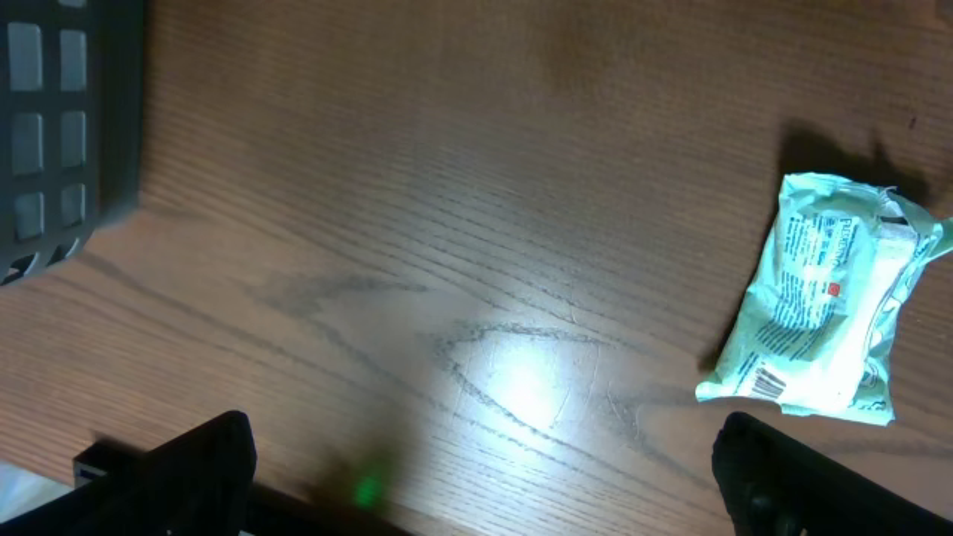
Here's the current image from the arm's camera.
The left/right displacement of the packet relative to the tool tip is 15.8 centimeters right.
